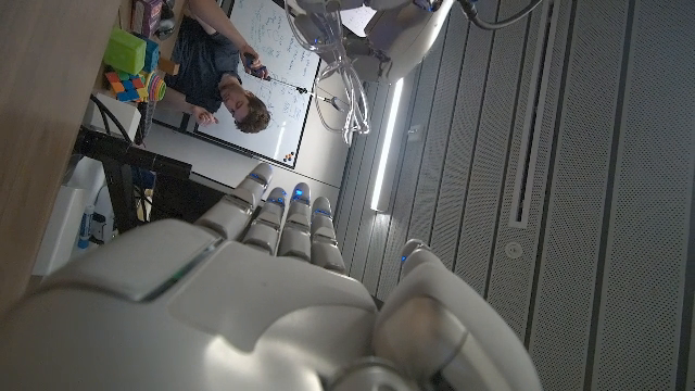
> What depth does the camera see the spot at <327, 158> at? A rough figure will do. Write numbers in words.
two hundred fifty-nine centimetres
> what depth is the spot at <573, 72> at
A rough figure will do. Write numbers in words.
one hundred seventeen centimetres
> Depth estimate for the spot at <577, 277>, please. A rough figure will do. Write numbers in words.
one hundred one centimetres
> how far away is the spot at <596, 273> from the camera in this shot
A rough figure will do. Write numbers in words.
ninety-six centimetres
> Range to the spot at <412, 227>? A rough figure will do. Write numbers in words.
one hundred seventy-seven centimetres
> Which would the camera see as farther away: the spot at <393, 38> or the spot at <367, 223>?
the spot at <367, 223>
